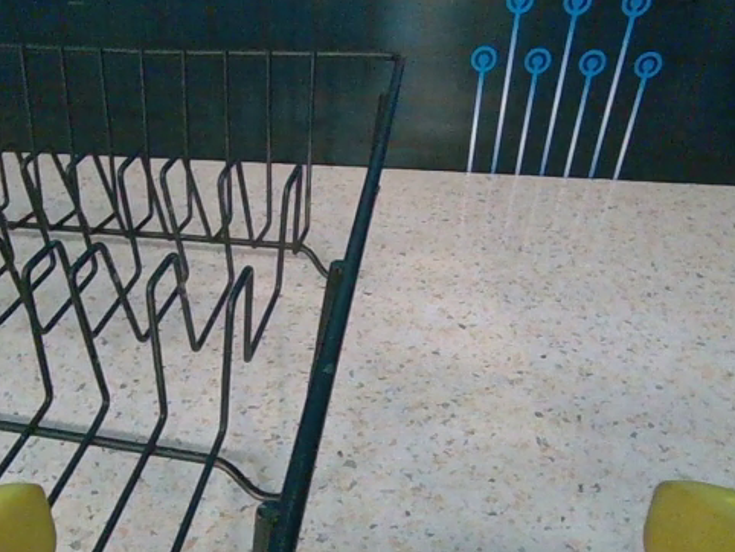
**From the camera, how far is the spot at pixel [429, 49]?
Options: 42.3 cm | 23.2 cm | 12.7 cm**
42.3 cm

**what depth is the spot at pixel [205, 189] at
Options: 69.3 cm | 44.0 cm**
44.0 cm

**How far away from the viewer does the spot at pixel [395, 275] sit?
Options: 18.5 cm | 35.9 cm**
35.9 cm

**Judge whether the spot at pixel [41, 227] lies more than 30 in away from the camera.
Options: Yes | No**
No

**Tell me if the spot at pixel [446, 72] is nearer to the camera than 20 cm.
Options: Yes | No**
No

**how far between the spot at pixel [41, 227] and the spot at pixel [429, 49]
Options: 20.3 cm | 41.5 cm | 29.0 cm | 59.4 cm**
29.0 cm

